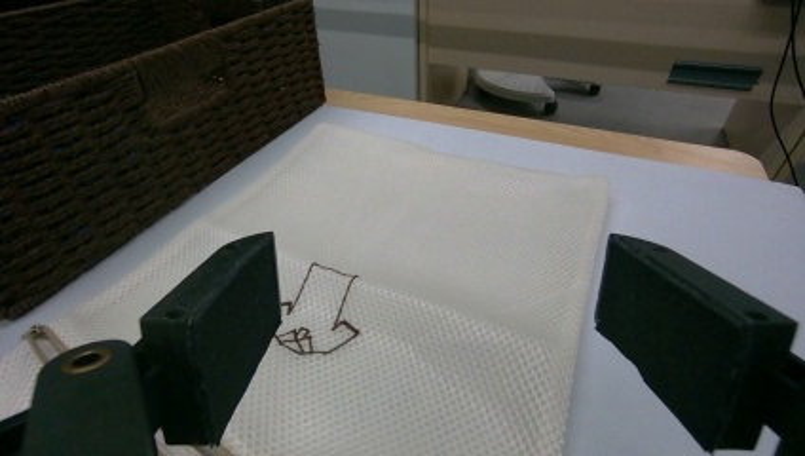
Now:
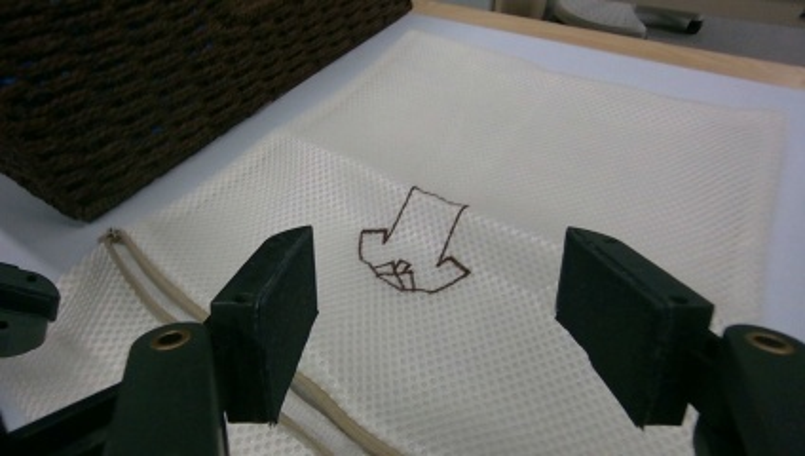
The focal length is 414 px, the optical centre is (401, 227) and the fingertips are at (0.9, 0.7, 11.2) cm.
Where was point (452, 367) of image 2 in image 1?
[340, 415]
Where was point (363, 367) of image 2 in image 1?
[262, 424]
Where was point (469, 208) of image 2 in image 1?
[359, 277]
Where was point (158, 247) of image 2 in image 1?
[81, 339]
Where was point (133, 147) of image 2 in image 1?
[60, 248]
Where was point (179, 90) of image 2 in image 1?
[104, 194]
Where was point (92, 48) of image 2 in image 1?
[20, 169]
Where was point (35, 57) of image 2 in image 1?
out of view
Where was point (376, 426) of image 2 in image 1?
out of view
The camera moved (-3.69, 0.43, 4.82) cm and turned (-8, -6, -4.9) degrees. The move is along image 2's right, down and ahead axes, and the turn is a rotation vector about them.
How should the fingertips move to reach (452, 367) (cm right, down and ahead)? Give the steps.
In image 1: (340, 415)
Lens distortion: small
Corrected for the turn = (340, 415) rotated by (8, 6, 4.9) degrees = (373, 344)
Disparity in x = 373 − 452 = -79 px
Pixels from centre = 373 − 401 = -28 px
Depth = (focal length × move right − pixels from centre × move ahead) ÷ disparity = (414 × (-3.69) − (-28) × 4.82) ÷ (-79) = (-1527.66 − (-134.96)) ÷ (-79) = -1392.7 ÷ (-79) = 17.6 cm
Right of the camera = (x − centre x) × depth ÷ focal length = (452 − 401) × 17.6 ÷ 414 = 2.2 cm
Down from the camera = (y − centre y) × depth ÷ focal length = (367 − 227) × 17.6 ÷ 414 = 6.0 cm
Offset = (right, down, depth) − fingertips = (2.2, 6.0, 17.6) − (0.9, 0.7, 11.2) = (1.3, 5.3, 6.4) cm
Is that point where the fingertips would close? no
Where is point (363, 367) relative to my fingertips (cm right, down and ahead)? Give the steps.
In image 1: (262, 424)
Lens distortion: small
Corrected for the turn = (262, 424) rotated by (8, 6, 4.9) degrees = (302, 343)
Disparity in x = 302 − 363 = -61 px
Pixels from centre = 302 − 401 = -99 px
Depth = (focal length × move right − pixels from centre × move ahead) ÷ disparity = (414 × (-3.69) − (-99) × 4.82) ÷ (-61) = (-1527.66 − (-477.18)) ÷ (-61) = -1050.48 ÷ (-61) = 17.2 cm
Right of the camera = (x − centre x) × depth ÷ focal length = (363 − 401) × 17.2 ÷ 414 = -1.6 cm
Down from the camera = (y − centre y) × depth ÷ focal length = (367 − 227) × 17.2 ÷ 414 = 5.8 cm
Offset = (right, down, depth) − fingertips = (-1.6, 5.8, 17.2) − (0.9, 0.7, 11.2) = (-2.5, 5.1, 6.0) cm
Is that point where the fingertips would close? no
